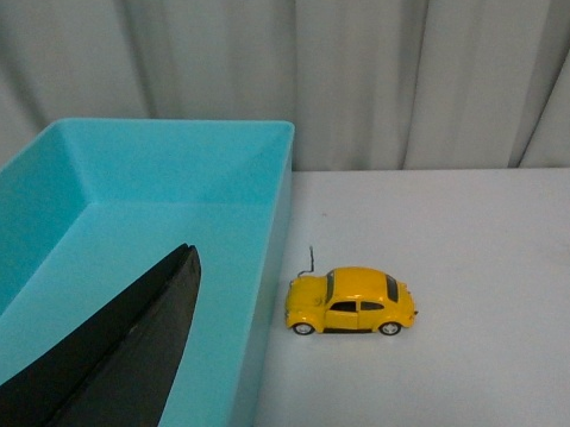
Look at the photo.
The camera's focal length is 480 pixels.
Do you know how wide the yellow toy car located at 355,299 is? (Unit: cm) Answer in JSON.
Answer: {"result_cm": 4.8}
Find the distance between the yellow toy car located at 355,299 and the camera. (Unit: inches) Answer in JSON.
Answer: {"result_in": 14.3}
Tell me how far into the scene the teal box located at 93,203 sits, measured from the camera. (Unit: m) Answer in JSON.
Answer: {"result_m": 0.510}
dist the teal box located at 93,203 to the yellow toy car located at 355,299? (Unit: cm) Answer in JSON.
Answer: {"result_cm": 31.9}
